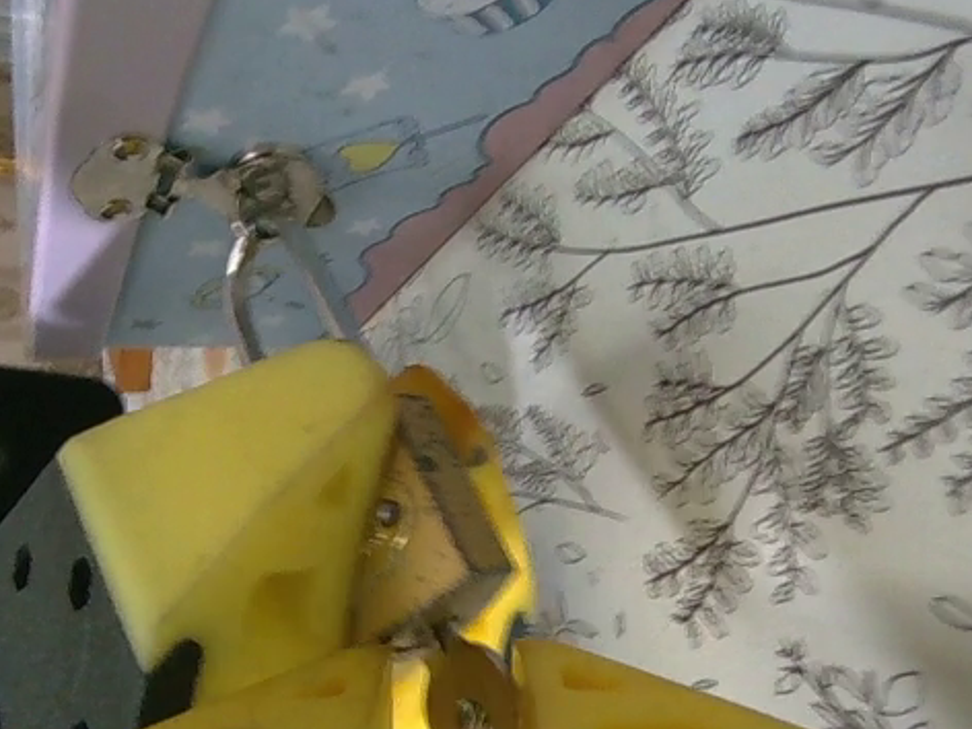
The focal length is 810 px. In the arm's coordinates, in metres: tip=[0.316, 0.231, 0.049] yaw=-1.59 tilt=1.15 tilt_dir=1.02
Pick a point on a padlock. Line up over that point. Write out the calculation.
Padlock: pixel (427, 491)
Spot straight below the gripper: (452, 682)
Error right in the picture ≈ 0.004 m
Error up in the picture ≈ 0.023 m
Picture right, in the arm's axes = (cos(yaw), sin(yaw)) = (cos(-1.59), sin(-1.59)) = (-0.019, -1.000)
Picture up, in the arm's axes = (-sin(yaw), cos(yaw)) = (1.000, -0.019)
Move = error right × picture right + error up × picture up = 0.004 × (-0.019, -1.000) + 0.023 × (1.000, -0.019) = (0.023, -0.004) m
New position = tip + move = (0.316, 0.231) + (0.023, -0.004) = (0.339, 0.227) m
Length of the move = √(0.023² + (-0.004)²) = 0.023 m
Lined up already (within 0.02 m)? 0.023 ≥ 0.02, so no
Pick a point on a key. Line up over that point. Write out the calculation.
Key: pixel (472, 707)
Spot straight below the gripper: (452, 682)
Error right in the picture ≈ 0.010 m
Error up in the picture ≈ 0.001 m
Picture right, in the arm's axes = (cos(yaw), sin(yaw)) = (cos(-1.59), sin(-1.59)) = (-0.019, -1.000)
Picture up, in the arm's axes = (-sin(yaw), cos(yaw)) = (1.000, -0.019)
Move = error right × picture right + error up × picture up = 0.010 × (-0.019, -1.000) + 0.001 × (1.000, -0.019) = (0.001, -0.010) m
New position = tip + move = (0.316, 0.231) + (0.001, -0.010) = (0.317, 0.221) m
Length of the move = √(0.001² + (-0.010)²) = 0.010 m
Lined up already (within 0.02 m)? 0.010 < 0.02, so yes
